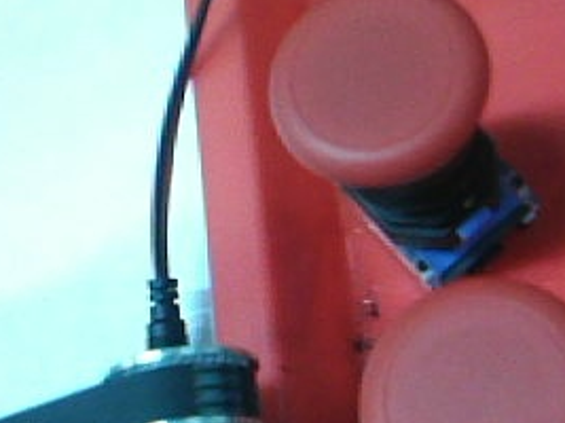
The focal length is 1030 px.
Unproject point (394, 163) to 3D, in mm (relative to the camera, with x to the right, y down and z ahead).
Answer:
(19, -8, 174)

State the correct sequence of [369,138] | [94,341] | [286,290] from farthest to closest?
[94,341]
[286,290]
[369,138]

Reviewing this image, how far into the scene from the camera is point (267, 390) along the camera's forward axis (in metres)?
0.210

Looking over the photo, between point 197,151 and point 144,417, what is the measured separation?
0.099m

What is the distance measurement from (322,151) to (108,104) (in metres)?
0.132

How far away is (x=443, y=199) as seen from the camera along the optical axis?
20.0cm

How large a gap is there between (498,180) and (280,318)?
0.054 meters

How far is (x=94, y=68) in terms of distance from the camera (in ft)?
0.990

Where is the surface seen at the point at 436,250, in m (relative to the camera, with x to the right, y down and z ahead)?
(0.033, 0.008, 0.217)

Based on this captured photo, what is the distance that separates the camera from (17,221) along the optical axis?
11.44 inches

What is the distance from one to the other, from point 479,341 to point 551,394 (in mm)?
14

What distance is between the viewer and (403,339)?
0.160m

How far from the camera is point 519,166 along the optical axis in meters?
0.243

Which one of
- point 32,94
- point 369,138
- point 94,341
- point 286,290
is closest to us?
point 369,138

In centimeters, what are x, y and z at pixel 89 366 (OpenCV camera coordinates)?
(-4.7, 3.9, 26.5)

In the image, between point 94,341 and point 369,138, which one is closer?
point 369,138

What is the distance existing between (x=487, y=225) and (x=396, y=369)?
67mm

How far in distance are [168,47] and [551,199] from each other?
0.119 meters

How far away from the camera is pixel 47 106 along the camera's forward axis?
30.2 centimetres

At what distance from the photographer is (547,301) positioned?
0.155 meters

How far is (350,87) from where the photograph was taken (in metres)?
0.178

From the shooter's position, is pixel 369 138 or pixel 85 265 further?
pixel 85 265
